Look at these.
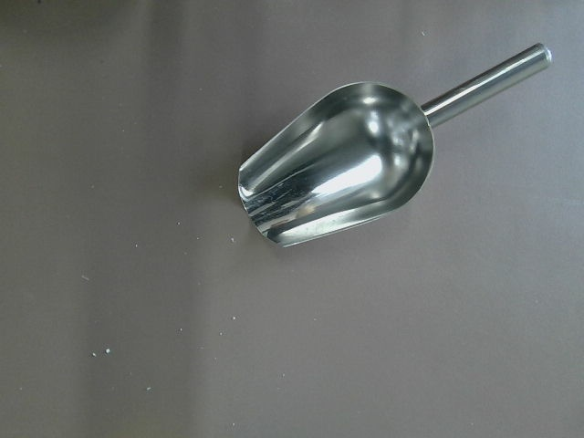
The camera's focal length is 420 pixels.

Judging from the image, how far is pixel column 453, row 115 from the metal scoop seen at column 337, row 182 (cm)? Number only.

9.8

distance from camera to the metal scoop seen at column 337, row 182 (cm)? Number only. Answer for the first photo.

31.3

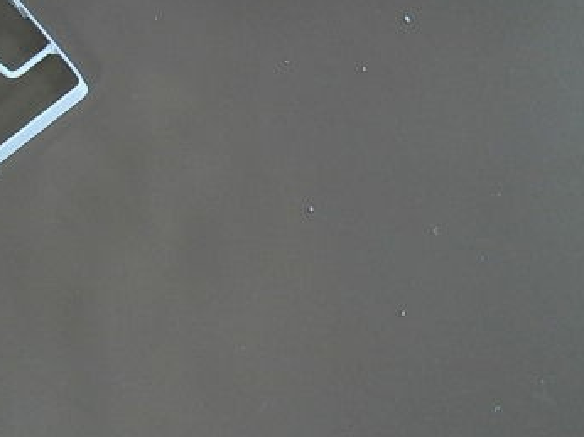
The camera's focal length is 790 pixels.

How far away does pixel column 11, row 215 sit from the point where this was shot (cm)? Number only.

38.1

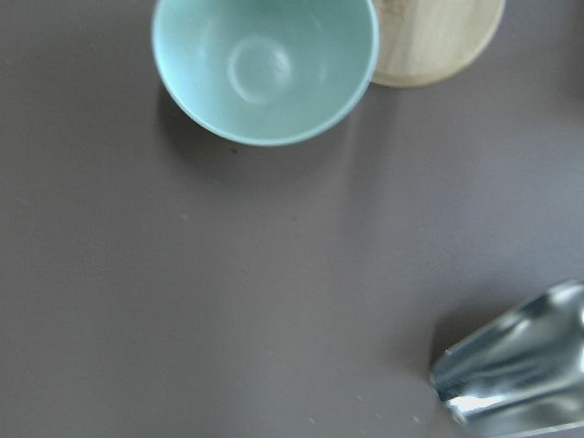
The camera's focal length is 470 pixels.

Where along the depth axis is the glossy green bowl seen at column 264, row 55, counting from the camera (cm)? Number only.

34.0

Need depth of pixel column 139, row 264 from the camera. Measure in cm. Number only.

33.3

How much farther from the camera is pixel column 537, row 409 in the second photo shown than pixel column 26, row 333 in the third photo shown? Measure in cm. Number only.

5.2

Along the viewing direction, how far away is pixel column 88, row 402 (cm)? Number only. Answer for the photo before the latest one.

36.8

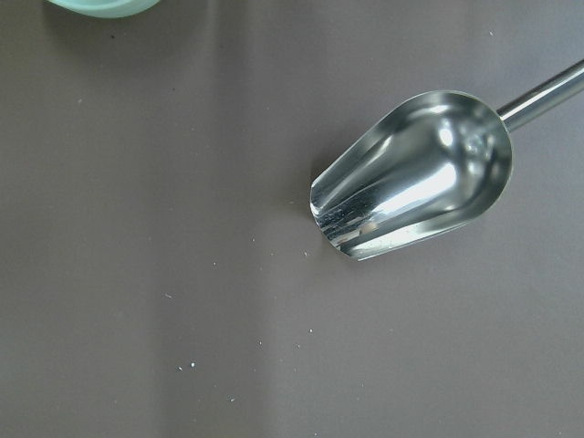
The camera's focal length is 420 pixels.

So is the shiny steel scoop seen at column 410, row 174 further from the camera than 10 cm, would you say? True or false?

True.

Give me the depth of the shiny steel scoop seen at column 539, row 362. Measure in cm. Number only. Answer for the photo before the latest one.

31.6

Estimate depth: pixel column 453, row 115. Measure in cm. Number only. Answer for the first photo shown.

31.1

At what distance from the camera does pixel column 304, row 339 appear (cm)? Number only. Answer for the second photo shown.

37.8

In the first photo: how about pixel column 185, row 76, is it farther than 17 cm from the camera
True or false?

True.

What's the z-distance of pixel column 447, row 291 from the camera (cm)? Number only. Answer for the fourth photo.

34.1

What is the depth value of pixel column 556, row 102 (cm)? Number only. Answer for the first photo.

35.1

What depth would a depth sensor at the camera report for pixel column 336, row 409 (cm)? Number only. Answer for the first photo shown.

34.9

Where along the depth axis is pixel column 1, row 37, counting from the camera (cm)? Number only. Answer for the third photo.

33.4

